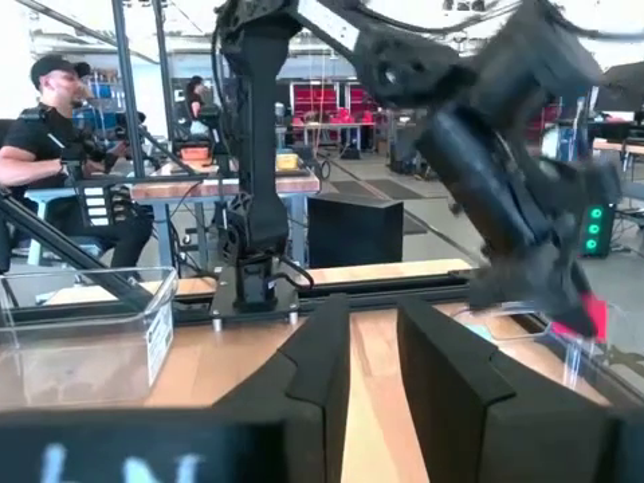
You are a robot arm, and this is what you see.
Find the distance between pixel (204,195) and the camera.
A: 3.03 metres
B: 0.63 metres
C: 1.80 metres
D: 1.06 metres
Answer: C
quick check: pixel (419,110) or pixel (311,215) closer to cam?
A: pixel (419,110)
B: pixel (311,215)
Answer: A
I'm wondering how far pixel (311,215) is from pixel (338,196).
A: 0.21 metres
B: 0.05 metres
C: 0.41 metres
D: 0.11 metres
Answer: A
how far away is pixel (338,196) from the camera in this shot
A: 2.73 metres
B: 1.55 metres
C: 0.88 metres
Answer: A
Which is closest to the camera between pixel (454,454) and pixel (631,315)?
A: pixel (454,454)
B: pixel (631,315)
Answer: A
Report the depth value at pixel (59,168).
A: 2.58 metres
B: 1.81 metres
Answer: B
